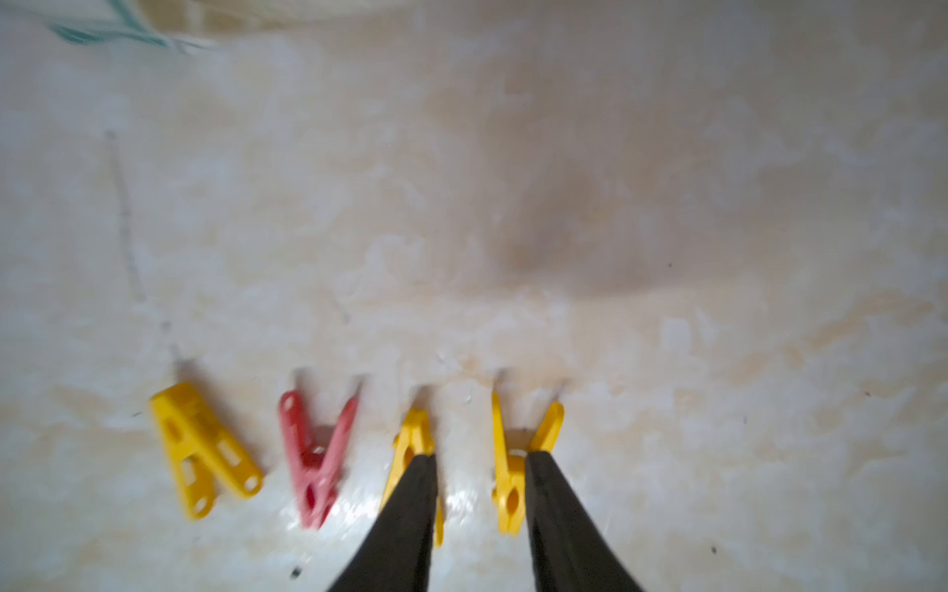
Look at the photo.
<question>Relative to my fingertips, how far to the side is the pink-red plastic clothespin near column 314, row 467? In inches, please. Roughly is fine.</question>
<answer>Left: 3 in</answer>
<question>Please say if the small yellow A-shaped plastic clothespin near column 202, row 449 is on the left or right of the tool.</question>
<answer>Left</answer>
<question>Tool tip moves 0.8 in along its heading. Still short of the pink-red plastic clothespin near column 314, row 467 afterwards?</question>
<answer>Yes</answer>
